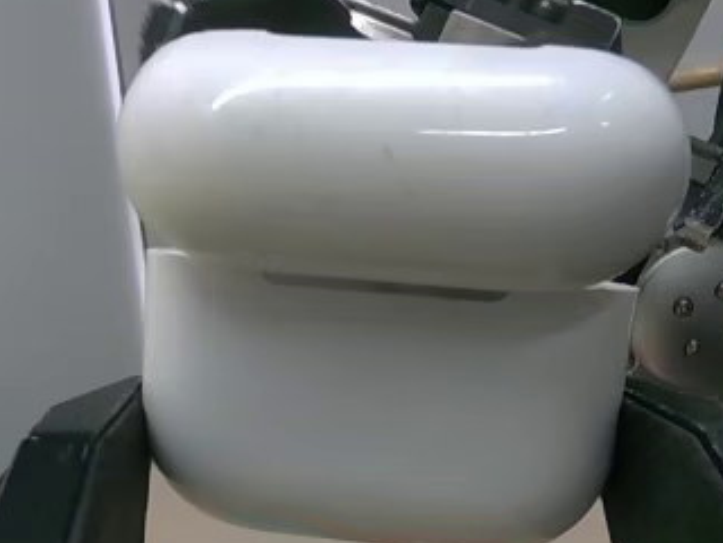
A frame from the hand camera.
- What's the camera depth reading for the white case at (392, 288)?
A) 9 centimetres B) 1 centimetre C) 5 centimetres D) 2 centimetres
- A
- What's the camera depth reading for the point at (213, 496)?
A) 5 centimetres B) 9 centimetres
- B
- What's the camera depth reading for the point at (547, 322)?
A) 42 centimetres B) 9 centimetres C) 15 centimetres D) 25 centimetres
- B
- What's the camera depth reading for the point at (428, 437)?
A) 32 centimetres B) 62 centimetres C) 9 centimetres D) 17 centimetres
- C
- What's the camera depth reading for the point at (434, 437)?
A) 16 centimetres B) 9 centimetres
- B
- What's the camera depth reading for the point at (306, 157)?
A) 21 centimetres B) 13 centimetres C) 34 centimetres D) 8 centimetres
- D
